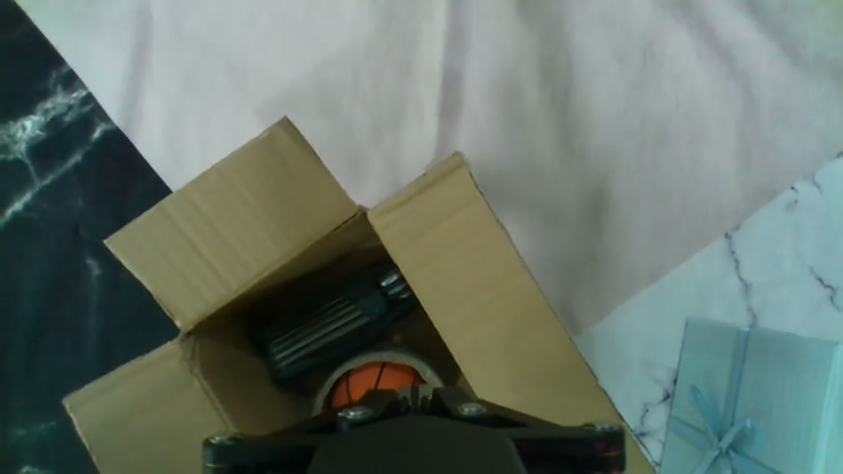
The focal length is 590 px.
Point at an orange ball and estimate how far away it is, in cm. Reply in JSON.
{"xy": [385, 375], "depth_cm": 37.4}
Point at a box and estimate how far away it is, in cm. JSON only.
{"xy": [261, 223], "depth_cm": 28.5}
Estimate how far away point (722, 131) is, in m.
0.444
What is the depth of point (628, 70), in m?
0.447
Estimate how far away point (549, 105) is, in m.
0.444
